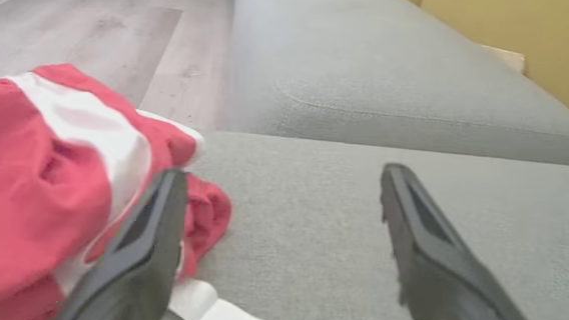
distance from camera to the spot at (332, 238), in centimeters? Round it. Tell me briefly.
Roughly 34 centimetres.
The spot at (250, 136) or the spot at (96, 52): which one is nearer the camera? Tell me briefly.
That would be the spot at (250, 136).
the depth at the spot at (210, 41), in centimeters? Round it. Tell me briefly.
About 198 centimetres.
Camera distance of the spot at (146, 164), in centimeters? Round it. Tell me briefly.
Close to 23 centimetres.
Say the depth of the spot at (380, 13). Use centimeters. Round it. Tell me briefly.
The spot at (380, 13) sits about 113 centimetres away.
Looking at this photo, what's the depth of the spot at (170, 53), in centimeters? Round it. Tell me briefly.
About 176 centimetres.
